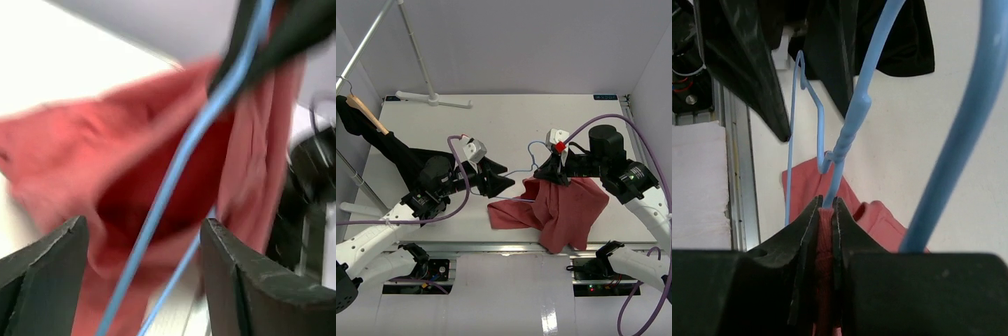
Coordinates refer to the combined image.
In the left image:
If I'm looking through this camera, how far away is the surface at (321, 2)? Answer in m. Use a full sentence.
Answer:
From the viewpoint of this photo, the surface at (321, 2) is 0.145 m away.
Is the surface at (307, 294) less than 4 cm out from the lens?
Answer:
No.
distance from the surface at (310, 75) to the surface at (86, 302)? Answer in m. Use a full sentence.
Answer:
The actual distance between the surface at (310, 75) and the surface at (86, 302) is close to 0.593 m.
